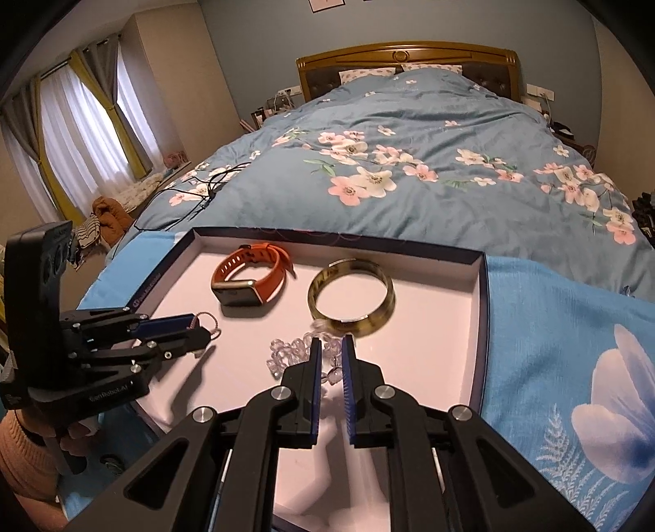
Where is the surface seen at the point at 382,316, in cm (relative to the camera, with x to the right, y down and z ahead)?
(3.5, 2.2, 16.3)

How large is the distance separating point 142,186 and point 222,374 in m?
2.304

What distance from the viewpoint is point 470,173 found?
18.63 inches

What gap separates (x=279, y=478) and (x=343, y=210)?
0.377 meters

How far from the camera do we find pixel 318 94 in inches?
67.81

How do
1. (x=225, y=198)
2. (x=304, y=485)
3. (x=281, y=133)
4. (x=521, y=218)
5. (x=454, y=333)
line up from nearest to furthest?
(x=304, y=485) < (x=454, y=333) < (x=521, y=218) < (x=225, y=198) < (x=281, y=133)

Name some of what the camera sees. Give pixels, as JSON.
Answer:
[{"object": "amber bangle", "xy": [352, 301]}]

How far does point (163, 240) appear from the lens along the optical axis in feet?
1.094

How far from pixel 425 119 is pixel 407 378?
0.958 metres

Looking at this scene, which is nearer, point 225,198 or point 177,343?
point 177,343

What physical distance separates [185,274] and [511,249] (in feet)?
1.359

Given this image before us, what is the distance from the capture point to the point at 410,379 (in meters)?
0.134

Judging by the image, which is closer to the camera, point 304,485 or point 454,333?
point 304,485

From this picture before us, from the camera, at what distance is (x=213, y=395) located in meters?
0.152

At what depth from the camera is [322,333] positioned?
16.4 centimetres

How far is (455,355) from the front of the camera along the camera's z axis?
136 mm

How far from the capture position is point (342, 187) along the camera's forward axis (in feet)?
1.440

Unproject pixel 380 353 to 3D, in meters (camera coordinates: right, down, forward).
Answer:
(0.032, 0.043, 0.150)
